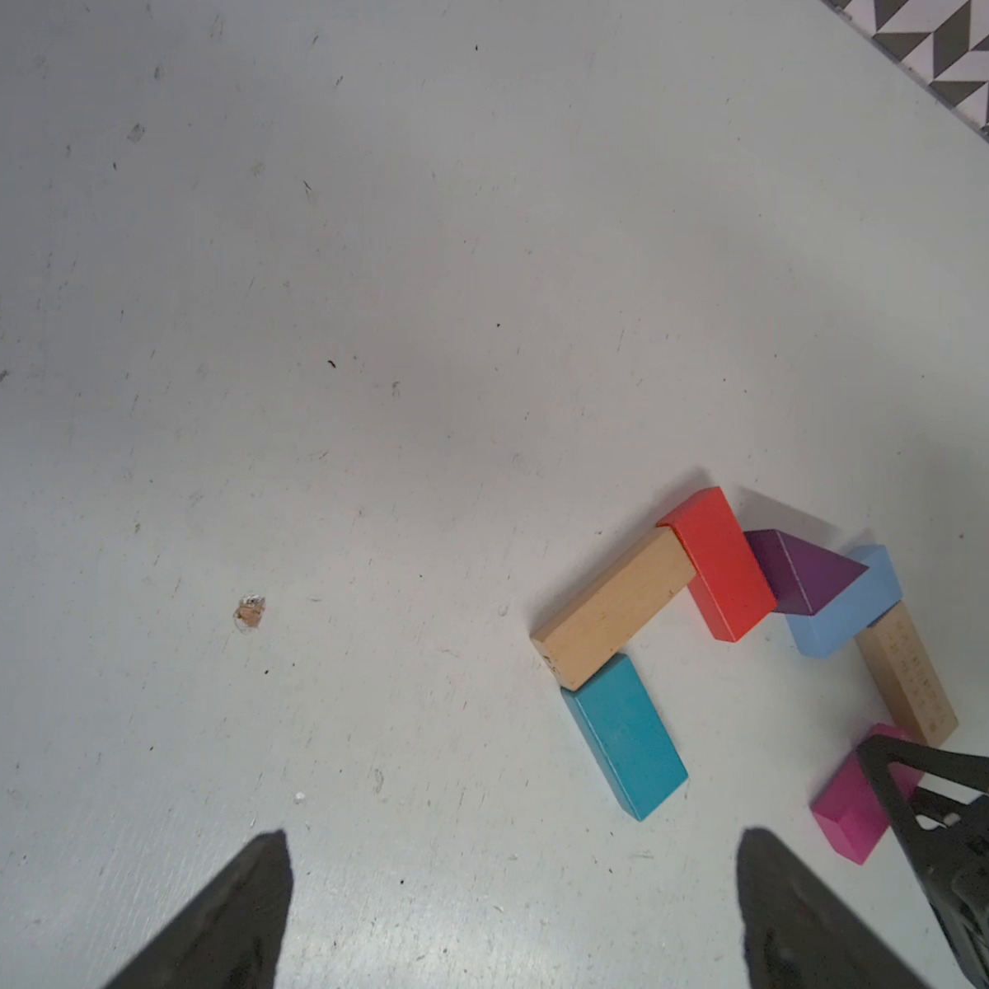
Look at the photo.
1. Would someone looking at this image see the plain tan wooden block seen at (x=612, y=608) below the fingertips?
Nope.
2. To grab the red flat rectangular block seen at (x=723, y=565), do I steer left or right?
Aligning the TCP with the red flat rectangular block seen at (x=723, y=565) requires a shift to the right.
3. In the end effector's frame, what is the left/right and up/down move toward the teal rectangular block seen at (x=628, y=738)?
To center the teal rectangular block seen at (x=628, y=738) on the tool axis, the gripper moves 6.6 centimetres right and 9.4 centimetres down.
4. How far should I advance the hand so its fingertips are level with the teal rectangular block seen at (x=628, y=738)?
Projected onto the approach axis, the distance from the fingertips to the teal rectangular block seen at (x=628, y=738) comes to 10.5 centimetres.
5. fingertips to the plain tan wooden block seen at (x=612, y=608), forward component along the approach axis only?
The approach-axis offset between the TCP and the plain tan wooden block seen at (x=612, y=608) is 12.9 centimetres.
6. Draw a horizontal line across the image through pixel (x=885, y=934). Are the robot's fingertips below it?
Nope.
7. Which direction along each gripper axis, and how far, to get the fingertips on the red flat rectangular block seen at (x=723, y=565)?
Measured from the fingertips in gripper coordinates, the red flat rectangular block seen at (x=723, y=565) lies 11.4 centimetres right, 4.3 centimetres down and 15.1 centimetres forward.
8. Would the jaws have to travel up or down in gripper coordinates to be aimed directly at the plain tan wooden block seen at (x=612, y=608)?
To aim directly at the plain tan wooden block seen at (x=612, y=608), the end effector must shift, in its own frame, down.
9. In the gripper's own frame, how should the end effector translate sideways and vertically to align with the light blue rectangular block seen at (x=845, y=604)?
The in-plane displacement from the gripper axis to the light blue rectangular block seen at (x=845, y=604) amounts to 18.3 centimetres right and 6.9 centimetres down.
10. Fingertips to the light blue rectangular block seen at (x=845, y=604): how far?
Distance from the claw tips to the light blue rectangular block seen at (x=845, y=604) is estimated at 25.3 centimetres.
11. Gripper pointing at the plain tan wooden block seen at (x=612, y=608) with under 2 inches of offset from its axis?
Nope
